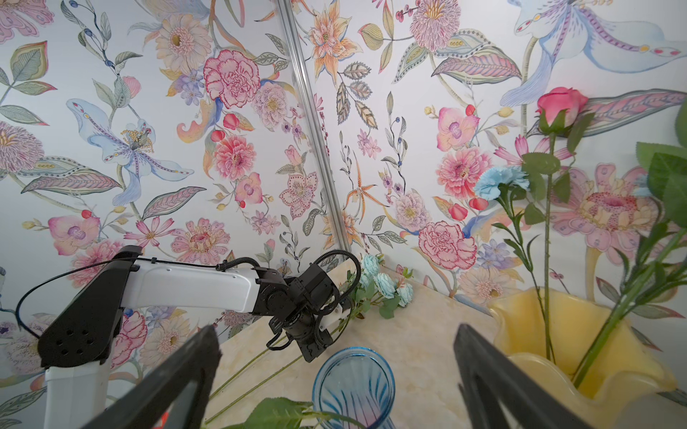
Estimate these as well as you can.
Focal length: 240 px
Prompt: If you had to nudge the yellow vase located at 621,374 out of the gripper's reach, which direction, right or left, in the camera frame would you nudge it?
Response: Right

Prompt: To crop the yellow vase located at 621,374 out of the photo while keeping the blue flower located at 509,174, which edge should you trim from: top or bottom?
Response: Bottom

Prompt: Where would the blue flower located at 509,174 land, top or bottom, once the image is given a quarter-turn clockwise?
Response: Bottom

